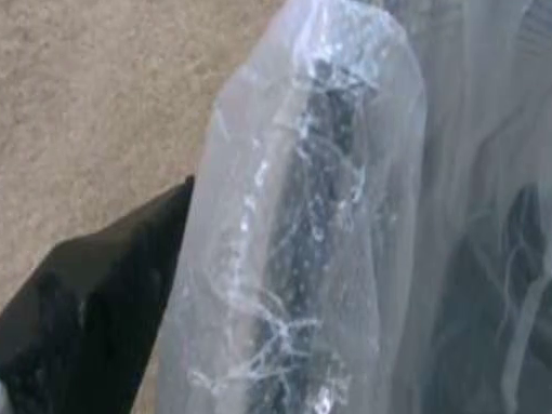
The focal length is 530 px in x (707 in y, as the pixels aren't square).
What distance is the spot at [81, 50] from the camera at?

Roughly 35.9cm

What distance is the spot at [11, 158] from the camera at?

Roughly 35.3cm

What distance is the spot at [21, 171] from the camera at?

Roughly 35.1cm

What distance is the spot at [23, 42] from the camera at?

Roughly 36.4cm

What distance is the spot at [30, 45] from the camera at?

Roughly 36.3cm

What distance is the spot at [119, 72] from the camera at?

Roughly 35.4cm

